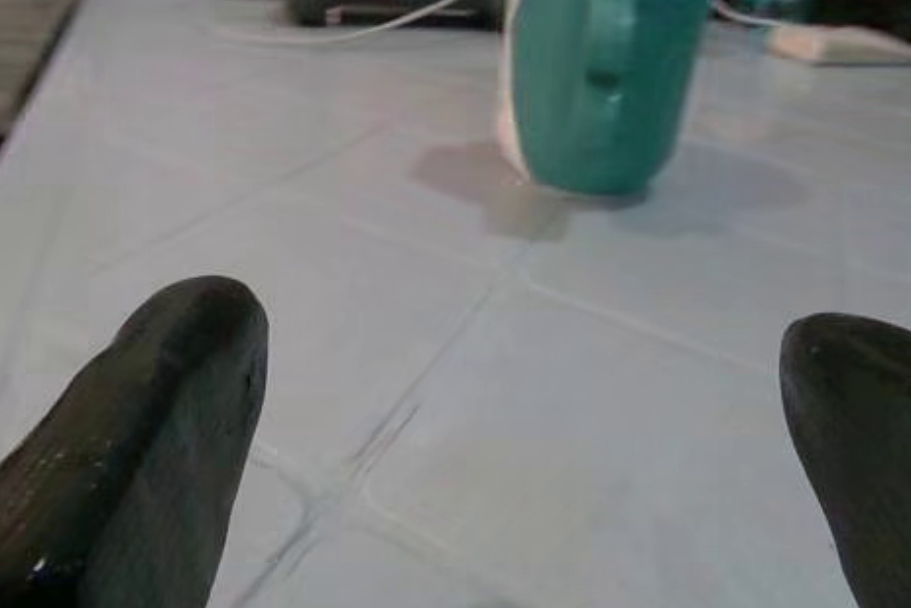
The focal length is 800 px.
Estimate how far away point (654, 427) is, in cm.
20.2
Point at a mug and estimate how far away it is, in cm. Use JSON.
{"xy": [605, 60], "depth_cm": 27.3}
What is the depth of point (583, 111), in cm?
28.3
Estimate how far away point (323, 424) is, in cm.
19.2
